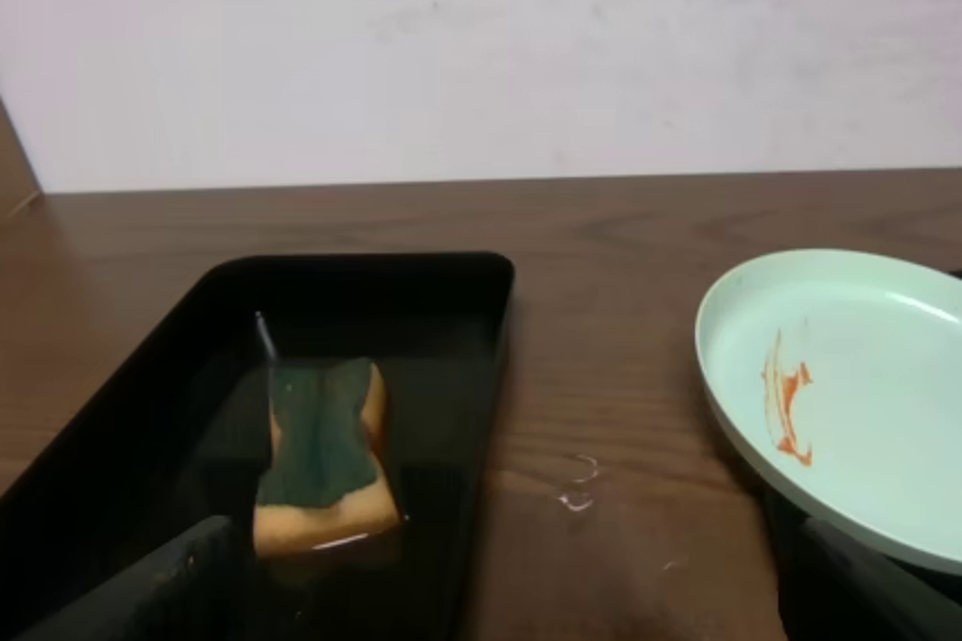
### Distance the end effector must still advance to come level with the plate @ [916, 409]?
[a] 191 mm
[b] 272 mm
[a] 191 mm

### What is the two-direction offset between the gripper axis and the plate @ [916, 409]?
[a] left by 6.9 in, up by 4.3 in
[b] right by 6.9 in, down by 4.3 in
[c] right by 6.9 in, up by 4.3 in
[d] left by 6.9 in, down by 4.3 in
[b] right by 6.9 in, down by 4.3 in

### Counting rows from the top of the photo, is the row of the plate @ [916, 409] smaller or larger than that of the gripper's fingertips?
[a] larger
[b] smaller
[b] smaller

